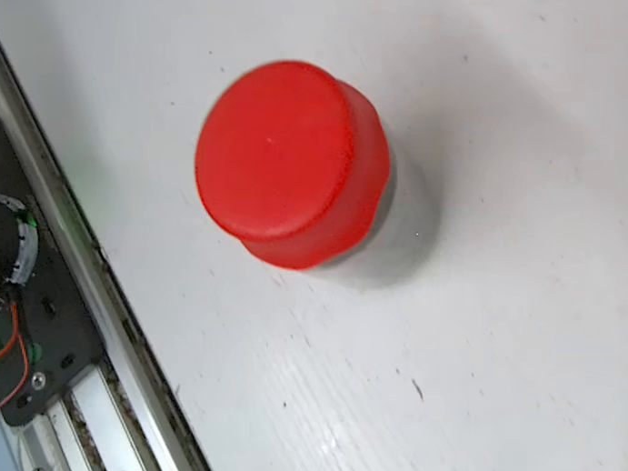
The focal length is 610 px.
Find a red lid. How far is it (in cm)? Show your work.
Location: (294, 142)
Opposite edges: (208, 115), (375, 214)
Size in pixels = sqrt((375 - 208)**2 + (214 - 115)**2) = 194 px
True size ~ 7.1 cm
Depth = focal length * true size / size in pixels = 610 * 7.1 / 194 = 22.3 cm
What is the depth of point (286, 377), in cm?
33.4
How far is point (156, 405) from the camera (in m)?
0.354
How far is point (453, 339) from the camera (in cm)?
31.6
